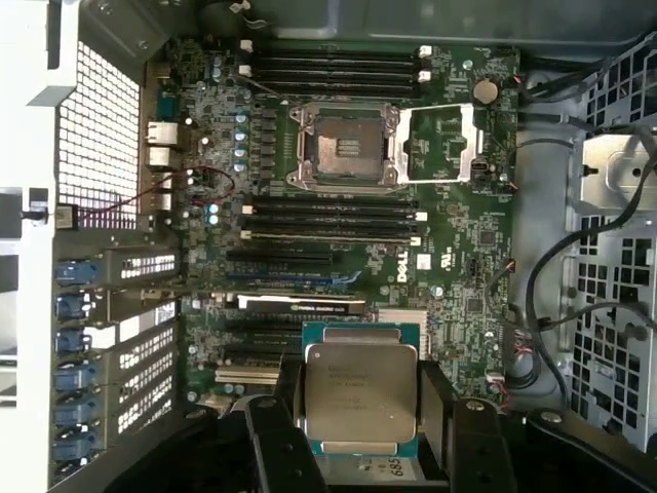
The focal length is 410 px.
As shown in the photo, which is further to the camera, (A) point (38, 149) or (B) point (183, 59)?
(B) point (183, 59)

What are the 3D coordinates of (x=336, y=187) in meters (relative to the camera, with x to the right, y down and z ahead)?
(0.006, -0.055, 0.348)

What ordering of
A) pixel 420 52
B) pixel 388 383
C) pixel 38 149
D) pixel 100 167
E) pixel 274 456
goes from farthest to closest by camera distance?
1. pixel 420 52
2. pixel 100 167
3. pixel 38 149
4. pixel 388 383
5. pixel 274 456

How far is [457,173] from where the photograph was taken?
0.347m

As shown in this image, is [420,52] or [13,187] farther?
[13,187]

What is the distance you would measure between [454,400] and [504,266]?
24.7 centimetres

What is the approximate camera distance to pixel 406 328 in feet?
0.539

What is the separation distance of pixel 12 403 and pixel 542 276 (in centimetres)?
48.6

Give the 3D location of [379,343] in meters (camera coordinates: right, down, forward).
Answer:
(0.019, 0.035, 0.156)

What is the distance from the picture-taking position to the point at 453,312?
0.352 meters

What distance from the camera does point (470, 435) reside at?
0.093 meters

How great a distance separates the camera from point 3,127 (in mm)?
372

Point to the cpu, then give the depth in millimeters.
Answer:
(359, 395), 156 millimeters

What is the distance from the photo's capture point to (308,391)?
157 millimetres

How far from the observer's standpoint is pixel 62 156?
0.227 m

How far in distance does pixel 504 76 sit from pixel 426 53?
0.075 metres

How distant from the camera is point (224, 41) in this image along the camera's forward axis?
13.64 inches

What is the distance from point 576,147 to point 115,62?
32.1cm
